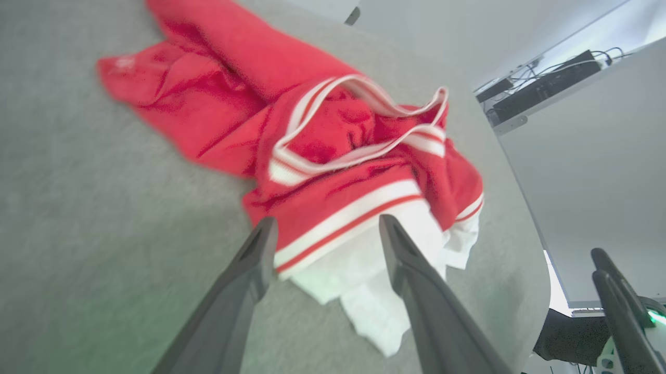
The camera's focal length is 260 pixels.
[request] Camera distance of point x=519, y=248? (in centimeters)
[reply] 38.2 centimeters.
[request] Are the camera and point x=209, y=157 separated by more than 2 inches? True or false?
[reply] True.
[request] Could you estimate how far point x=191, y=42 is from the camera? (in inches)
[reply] 6.7 inches.
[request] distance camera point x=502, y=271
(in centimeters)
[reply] 31.8 centimeters.
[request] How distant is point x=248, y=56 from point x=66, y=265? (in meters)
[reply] 0.145 meters.
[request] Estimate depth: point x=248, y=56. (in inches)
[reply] 6.6 inches.
